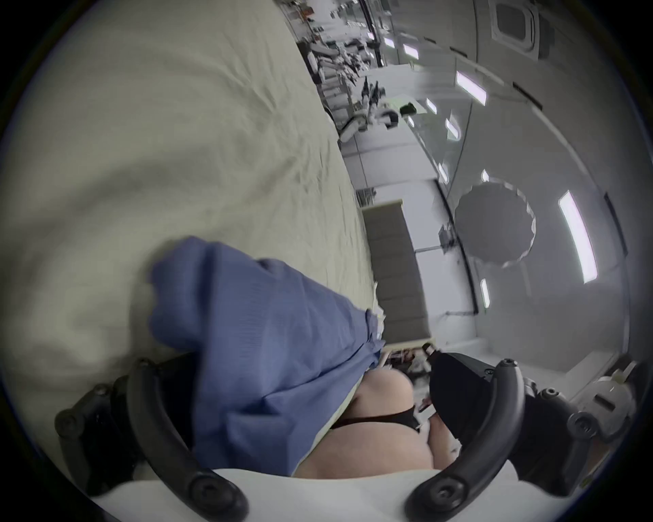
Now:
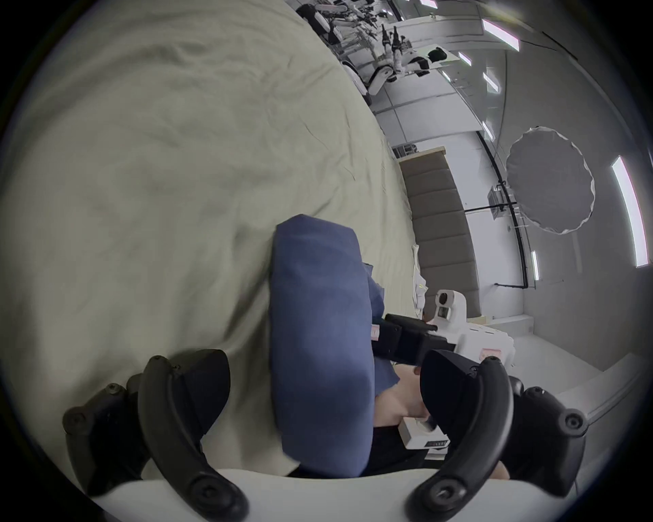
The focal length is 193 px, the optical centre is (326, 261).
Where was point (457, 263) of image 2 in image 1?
[408, 296]
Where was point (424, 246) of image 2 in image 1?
[380, 283]
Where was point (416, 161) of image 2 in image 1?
[375, 211]
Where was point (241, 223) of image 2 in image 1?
[319, 279]
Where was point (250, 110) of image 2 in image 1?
[312, 211]
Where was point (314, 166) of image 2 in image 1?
[330, 240]
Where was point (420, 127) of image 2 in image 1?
[381, 173]
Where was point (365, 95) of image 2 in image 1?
[338, 141]
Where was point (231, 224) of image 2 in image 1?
[317, 280]
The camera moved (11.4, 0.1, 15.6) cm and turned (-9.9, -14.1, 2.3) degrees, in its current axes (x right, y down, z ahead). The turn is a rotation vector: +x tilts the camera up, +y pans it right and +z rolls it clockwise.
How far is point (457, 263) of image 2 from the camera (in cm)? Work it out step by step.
Match in image 1: (408, 296)
Lens distortion: too large to triangulate
Depth by eye ≈ 94.6 cm
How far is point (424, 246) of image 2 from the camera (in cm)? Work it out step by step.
Match in image 1: (380, 283)
Lens distortion: too large to triangulate
Depth by eye ≈ 106.9 cm
